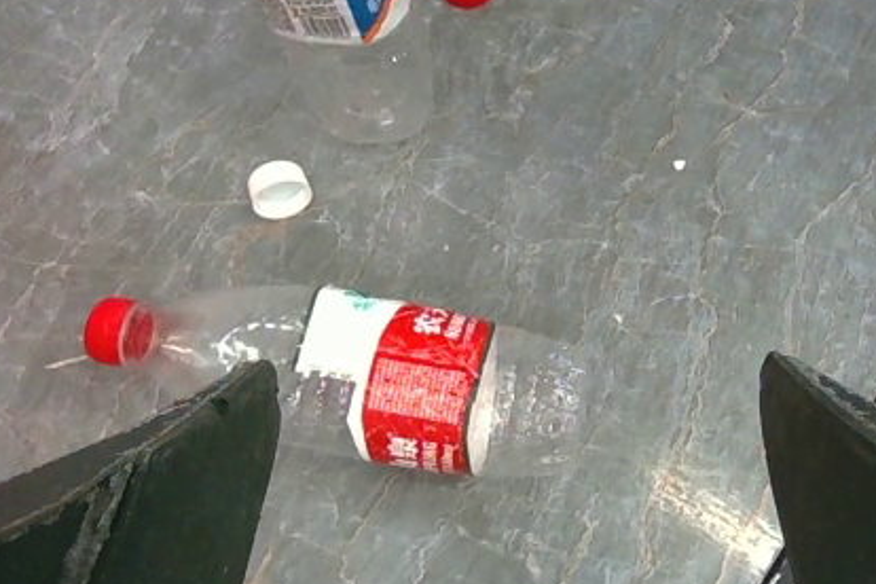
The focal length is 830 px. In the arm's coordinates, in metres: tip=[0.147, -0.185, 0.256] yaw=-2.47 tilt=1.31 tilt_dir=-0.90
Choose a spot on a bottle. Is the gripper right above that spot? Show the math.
Bottle: pixel (420, 388)
Where the gripper would land: (530, 557)
Error right in the picture ≈ -0.045 m
Error up in the picture ≈ 0.062 m
Picture right, in the arm's axes = (cos(yaw), sin(yaw)) = (cos(-2.47), sin(-2.47)) = (-0.783, -0.622)
Picture up, in the arm's axes = (-sin(yaw), cos(yaw)) = (0.622, -0.783)
Move = error right × picture right + error up × picture up = -0.045 × (-0.783, -0.622) + 0.062 × (0.622, -0.783) = (0.074, -0.021) m
Target = tip + move = (0.147, -0.185) + (0.074, -0.021) = (0.221, -0.206) m
Length of the move = √(0.074² + (-0.021)²) = 0.077 m
Lined up (within 0.02 m)? 0.077 ≥ 0.02, so no
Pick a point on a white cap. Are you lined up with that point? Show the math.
White cap: pixel (278, 187)
Where the gripper would land: (530, 557)
Error right in the picture ≈ -0.129 m
Error up in the picture ≈ 0.180 m
Picture right, in the arm's axes = (cos(yaw), sin(yaw)) = (cos(-2.47), sin(-2.47)) = (-0.783, -0.622)
Picture up, in the arm's axes = (-sin(yaw), cos(yaw)) = (0.622, -0.783)
Move = error right × picture right + error up × picture up = -0.129 × (-0.783, -0.622) + 0.180 × (0.622, -0.783) = (0.213, -0.061) m
Target = tip + move = (0.147, -0.185) + (0.213, -0.061) = (0.360, -0.246) m
Length of the move = √(0.213² + (-0.061)²) = 0.222 m
Lined up (within 0.02 m)? 0.222 ≥ 0.02, so no
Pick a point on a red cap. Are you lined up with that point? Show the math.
Red cap: pixel (119, 331)
Where the gripper would land: (530, 557)
Error right in the picture ≈ -0.184 m
Error up in the picture ≈ 0.093 m
Picture right, in the arm's axes = (cos(yaw), sin(yaw)) = (cos(-2.47), sin(-2.47)) = (-0.783, -0.622)
Picture up, in the arm's axes = (-sin(yaw), cos(yaw)) = (0.622, -0.783)
Move = error right × picture right + error up × picture up = -0.184 × (-0.783, -0.622) + 0.093 × (0.622, -0.783) = (0.202, 0.042) m
Target = tip + move = (0.147, -0.185) + (0.202, 0.042) = (0.349, -0.143) m
Length of the move = √(0.202² + 0.042²) = 0.206 m
Lined up (within 0.02 m)? 0.206 ≥ 0.02, so no
